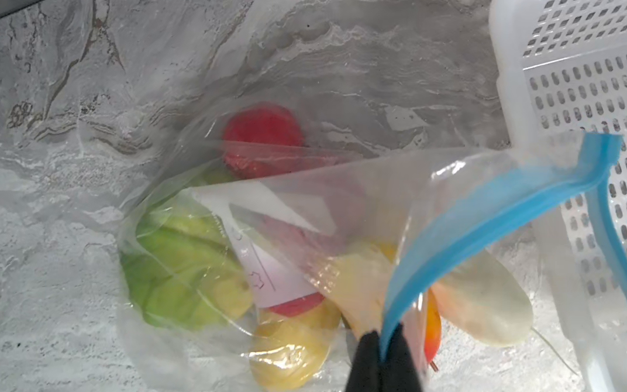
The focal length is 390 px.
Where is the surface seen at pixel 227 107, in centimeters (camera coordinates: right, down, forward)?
(-7.0, -7.2, 34.6)

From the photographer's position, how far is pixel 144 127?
35.9 centimetres

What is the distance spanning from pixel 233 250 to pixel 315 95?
14.0 centimetres

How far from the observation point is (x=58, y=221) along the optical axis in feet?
1.215

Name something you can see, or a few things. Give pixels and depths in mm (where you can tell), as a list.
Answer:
- ribbed green melon (182, 274): 270 mm
- strawberry (261, 136): 320 mm
- blue zipper (479, 224)
- zip-top bag (369, 195)
- lemon (288, 350): 278 mm
- white radish (485, 297)

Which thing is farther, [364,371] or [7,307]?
[7,307]

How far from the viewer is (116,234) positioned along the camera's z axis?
0.361 metres

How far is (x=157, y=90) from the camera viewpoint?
357mm

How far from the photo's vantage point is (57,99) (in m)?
0.373

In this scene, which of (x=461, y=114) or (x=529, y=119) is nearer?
(x=529, y=119)

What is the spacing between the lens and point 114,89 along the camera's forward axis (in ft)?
1.195

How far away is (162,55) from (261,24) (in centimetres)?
8.7

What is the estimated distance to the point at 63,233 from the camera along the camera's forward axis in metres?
0.369

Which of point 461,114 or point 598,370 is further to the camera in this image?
point 461,114

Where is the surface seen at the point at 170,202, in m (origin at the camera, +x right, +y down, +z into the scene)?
(-0.086, 0.001, 0.272)

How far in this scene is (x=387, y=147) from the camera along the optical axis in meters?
0.321

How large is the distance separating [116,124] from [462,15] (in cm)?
30.9

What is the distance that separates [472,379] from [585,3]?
0.275 m
